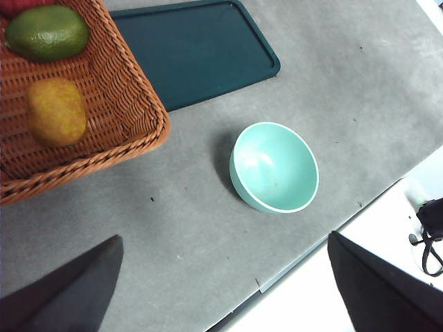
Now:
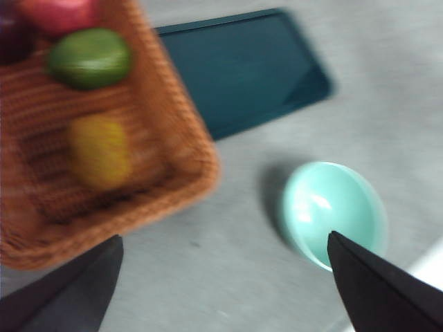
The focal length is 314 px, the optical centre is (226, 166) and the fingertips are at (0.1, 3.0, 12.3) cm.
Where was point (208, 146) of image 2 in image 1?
[159, 106]
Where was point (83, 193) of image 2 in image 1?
[41, 152]
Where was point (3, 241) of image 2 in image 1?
out of view
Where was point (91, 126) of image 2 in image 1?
[49, 87]
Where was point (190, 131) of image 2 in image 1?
[143, 93]
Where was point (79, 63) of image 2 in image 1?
[37, 34]
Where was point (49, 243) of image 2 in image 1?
[8, 184]
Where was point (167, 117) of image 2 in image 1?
[121, 84]
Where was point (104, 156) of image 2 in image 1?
[60, 112]
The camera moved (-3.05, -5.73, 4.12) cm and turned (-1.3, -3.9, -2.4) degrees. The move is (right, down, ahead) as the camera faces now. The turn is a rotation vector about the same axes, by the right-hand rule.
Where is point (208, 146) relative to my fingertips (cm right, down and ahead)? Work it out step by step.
Same point in image 1: (159, 106)
Lens distortion: small
Corrected for the turn = (159, 106) rotated by (1.3, 3.9, 2.4) degrees = (183, 97)
Parallax in y = 97 - 146 = -49 px
Pixels from centre = 97 - 166 = -69 px
Depth = (focal length × move down - pixels from centre × move ahead) / parallax = (314 × (-5.73) - (-69) × 4.12) / (-49) = (-1799.22 - (-284.28)) / (-49) = -1514.94 / (-49) = 30.9 cm
Right of the camera = (x - centre x) × depth / focal length = (208 - 226) × 30.9 / 314 = -1.8 cm
Down from the camera = (y - centre y) × depth / focal length = (146 - 166) × 30.9 / 314 = -2.0 cm
Offset = (right, down, depth) - fingertips = (-1.8, -2.0, 30.9) - (0.1, 3.0, 12.3) = (-1.9, -5.0, 18.6) cm
Would closing now pinch that exact spot? no
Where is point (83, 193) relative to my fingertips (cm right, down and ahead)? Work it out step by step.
Same point in image 1: (41, 152)
Lens distortion: small
Corrected for the turn = (41, 152) rotated by (1.3, 3.9, 2.4) degrees = (69, 138)
Parallax in y = 138 - 193 = -55 px
Pixels from centre = 138 - 166 = -28 px
Depth = (focal length × move down - pixels from centre × move ahead) / parallax = (314 × (-5.73) - (-28) × 4.12) / (-55) = (-1799.22 - (-115.36)) / (-55) = -1683.86 / (-55) = 30.6 cm
Right of the camera = (x - centre x) × depth / focal length = (83 - 226) × 30.6 / 314 = -13.9 cm
Down from the camera = (y - centre y) × depth / focal length = (193 - 166) × 30.6 / 314 = 2.6 cm
Offset = (right, down, depth) - fingertips = (-13.9, 2.6, 30.6) - (0.1, 3.0, 12.3) = (-14.0, -0.4, 18.3) cm
Would closing now pinch that exact spot? no
